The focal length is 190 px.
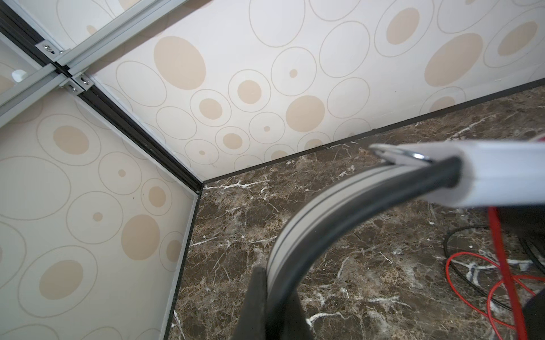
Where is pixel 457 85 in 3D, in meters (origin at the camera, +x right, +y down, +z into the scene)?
(0.451, -0.189, 0.458)

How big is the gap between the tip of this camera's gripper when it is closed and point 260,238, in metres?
0.385

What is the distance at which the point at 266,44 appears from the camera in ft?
1.281

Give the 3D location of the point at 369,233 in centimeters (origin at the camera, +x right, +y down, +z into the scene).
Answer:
(19.7, 11.9, 38.0)

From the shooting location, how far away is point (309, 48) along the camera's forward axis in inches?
15.69

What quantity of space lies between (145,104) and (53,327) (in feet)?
1.414

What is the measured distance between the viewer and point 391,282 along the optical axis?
32.5 centimetres

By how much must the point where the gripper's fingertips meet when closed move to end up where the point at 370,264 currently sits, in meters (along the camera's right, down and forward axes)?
(0.184, 0.112, 0.256)

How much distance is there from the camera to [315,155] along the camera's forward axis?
54.4 centimetres

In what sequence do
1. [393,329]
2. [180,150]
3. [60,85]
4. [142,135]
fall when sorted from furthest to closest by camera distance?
[180,150] → [142,135] → [60,85] → [393,329]

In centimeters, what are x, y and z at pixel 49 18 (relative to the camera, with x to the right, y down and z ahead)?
(-40.2, -25.9, 34.8)

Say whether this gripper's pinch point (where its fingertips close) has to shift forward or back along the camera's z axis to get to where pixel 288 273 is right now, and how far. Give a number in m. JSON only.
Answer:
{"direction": "back", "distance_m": 0.032}

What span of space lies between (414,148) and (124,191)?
58.1 cm

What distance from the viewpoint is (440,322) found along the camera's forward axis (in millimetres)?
279

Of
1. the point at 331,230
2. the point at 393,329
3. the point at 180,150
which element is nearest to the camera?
the point at 331,230

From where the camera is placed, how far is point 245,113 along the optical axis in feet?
1.667

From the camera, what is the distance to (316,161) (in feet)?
1.738

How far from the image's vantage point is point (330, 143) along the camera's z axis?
566 millimetres

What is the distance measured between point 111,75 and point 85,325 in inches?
18.51

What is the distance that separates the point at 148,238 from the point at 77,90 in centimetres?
35.2

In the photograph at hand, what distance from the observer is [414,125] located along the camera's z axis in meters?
0.478

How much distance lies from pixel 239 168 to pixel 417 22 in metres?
0.550

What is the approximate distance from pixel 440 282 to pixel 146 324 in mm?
602

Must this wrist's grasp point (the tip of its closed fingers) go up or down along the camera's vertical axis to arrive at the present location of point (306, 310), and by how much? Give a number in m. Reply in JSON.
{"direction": "down", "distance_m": 0.189}

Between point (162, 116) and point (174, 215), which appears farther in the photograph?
point (174, 215)

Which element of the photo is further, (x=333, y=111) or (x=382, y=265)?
(x=333, y=111)

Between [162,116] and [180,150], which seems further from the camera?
[180,150]
